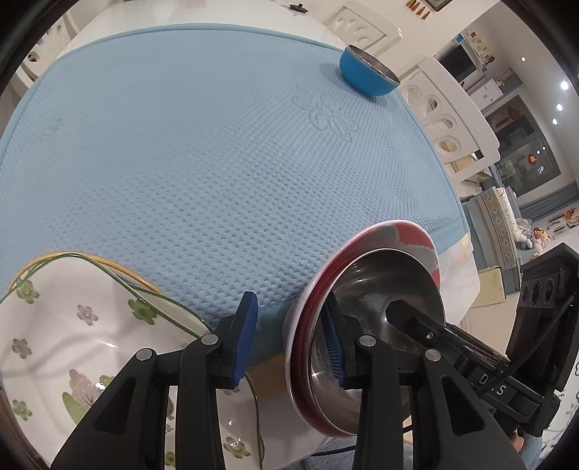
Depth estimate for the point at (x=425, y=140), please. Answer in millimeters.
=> ~363 mm
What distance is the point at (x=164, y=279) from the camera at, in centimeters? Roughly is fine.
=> ~13 cm
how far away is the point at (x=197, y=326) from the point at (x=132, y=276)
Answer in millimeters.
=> ~42 mm
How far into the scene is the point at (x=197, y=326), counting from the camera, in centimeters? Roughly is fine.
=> ~9 cm
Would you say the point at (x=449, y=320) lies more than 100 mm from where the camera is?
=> Yep
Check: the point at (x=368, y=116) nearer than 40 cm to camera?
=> Yep
